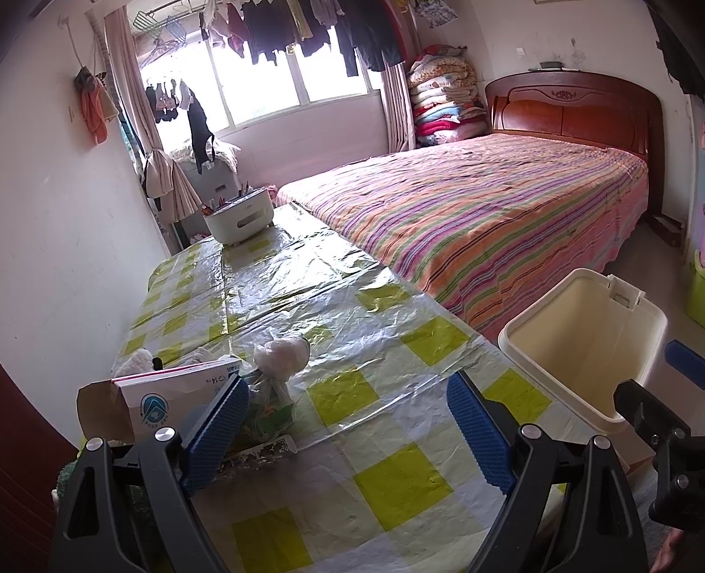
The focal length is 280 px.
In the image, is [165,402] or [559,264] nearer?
[165,402]

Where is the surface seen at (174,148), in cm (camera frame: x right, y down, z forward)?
(-140.5, -111.5, 170.4)

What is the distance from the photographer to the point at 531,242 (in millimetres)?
511

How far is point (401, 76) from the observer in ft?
7.575

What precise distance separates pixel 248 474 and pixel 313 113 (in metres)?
3.011

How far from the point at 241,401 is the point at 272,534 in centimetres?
14.7

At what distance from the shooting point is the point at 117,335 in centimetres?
67.2

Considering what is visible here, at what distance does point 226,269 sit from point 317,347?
0.429m

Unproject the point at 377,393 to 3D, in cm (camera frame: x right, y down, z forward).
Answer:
(2.4, 10.0, 24.9)

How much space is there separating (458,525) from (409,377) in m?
0.149

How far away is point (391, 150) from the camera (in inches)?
112.63

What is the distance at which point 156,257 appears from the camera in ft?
4.111

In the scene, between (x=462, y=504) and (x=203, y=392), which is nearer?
(x=462, y=504)

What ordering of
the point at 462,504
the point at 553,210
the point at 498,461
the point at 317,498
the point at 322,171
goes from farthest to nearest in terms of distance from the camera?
the point at 322,171
the point at 553,210
the point at 317,498
the point at 462,504
the point at 498,461

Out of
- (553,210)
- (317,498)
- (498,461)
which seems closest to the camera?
(498,461)

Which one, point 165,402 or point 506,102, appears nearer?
point 165,402

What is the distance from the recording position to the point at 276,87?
7.259 feet

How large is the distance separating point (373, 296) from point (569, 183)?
2.616 ft

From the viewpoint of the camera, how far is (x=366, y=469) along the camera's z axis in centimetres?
18.4

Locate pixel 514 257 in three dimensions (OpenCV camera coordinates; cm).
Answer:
(32.5, -6.2, 49.4)

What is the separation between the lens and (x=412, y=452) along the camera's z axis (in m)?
0.188

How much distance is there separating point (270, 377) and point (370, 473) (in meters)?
0.120

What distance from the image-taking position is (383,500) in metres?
0.159
